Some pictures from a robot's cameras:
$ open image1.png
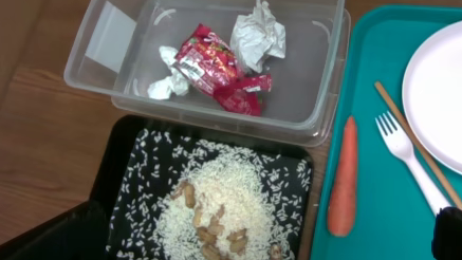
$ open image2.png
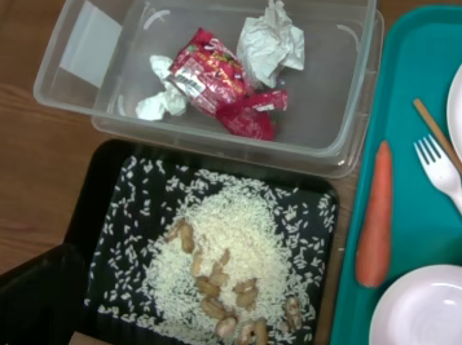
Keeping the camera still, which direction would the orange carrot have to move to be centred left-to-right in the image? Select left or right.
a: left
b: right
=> a
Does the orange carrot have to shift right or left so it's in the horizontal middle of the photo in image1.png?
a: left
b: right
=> a
